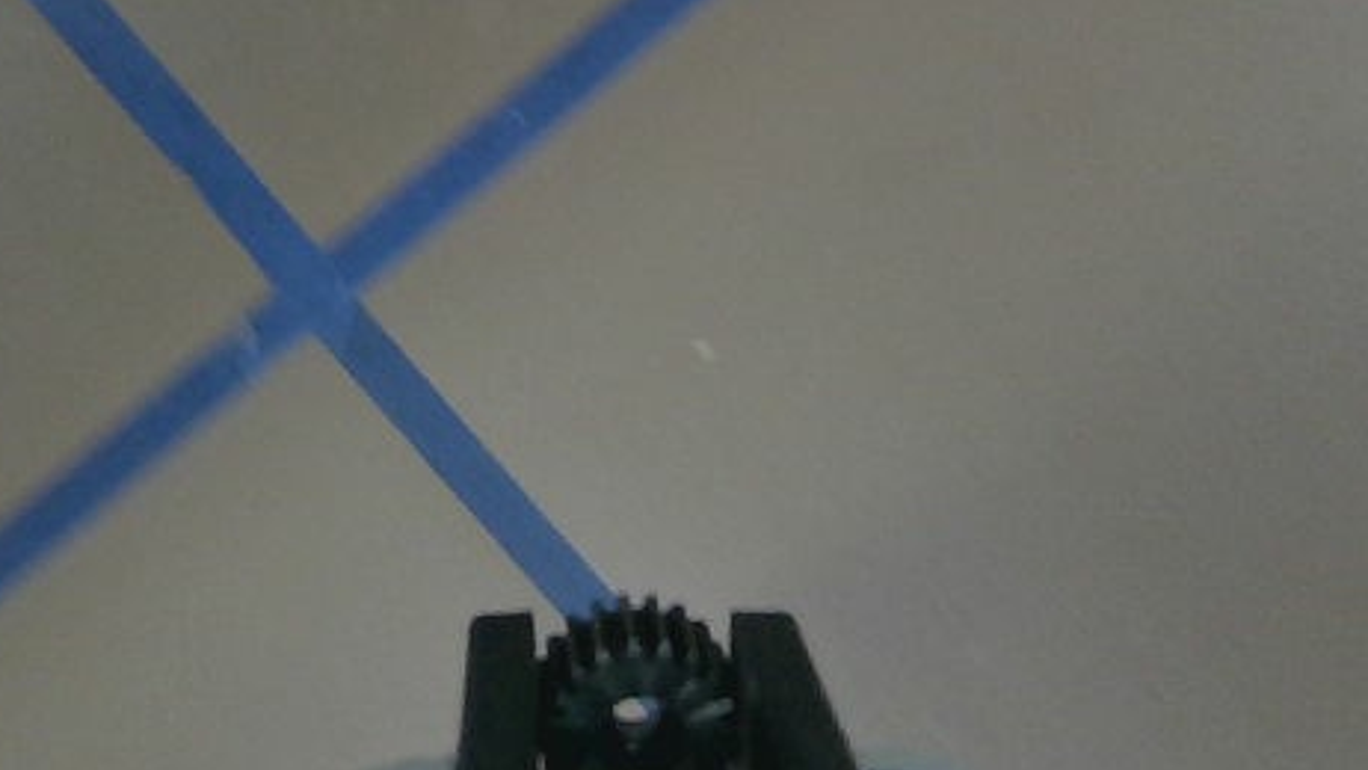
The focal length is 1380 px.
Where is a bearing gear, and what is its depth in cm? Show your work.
Position in the image: (638, 732)
Opposite edges: (540, 710), (735, 710)
Span in the image = 735 − 540 = 195 px
Physical span ≈ 1.9 cm
Distance = focal length × physical span ÷ span in the image = 1380 × 1.9 ÷ 195 = 13.4 cm
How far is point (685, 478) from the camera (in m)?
0.26
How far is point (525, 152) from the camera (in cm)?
24.9
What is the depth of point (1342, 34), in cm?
26.4
